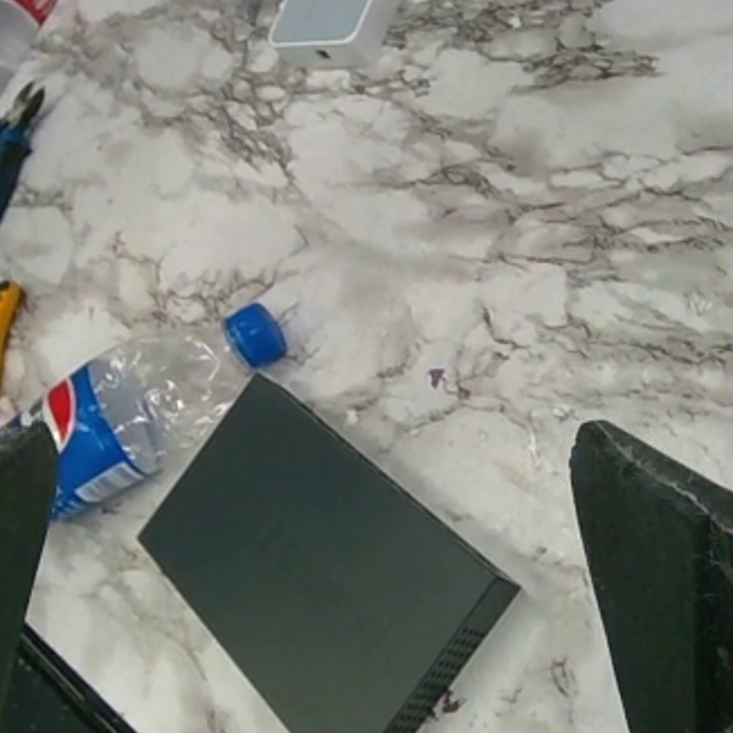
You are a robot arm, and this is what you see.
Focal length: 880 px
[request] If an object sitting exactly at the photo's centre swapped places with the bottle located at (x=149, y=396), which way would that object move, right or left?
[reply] left
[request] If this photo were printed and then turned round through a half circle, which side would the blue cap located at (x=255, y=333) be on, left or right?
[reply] right
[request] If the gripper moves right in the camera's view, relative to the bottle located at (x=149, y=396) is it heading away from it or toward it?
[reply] away from it
